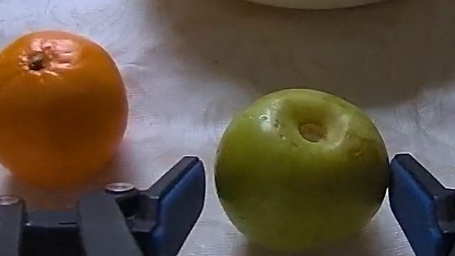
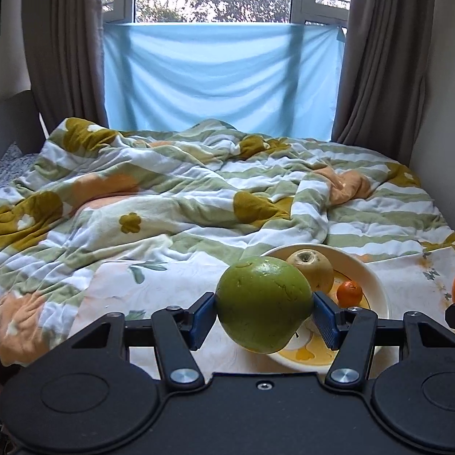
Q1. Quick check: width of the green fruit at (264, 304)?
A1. 1.8 inches

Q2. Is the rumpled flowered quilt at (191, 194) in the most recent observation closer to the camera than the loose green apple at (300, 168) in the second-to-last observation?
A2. no

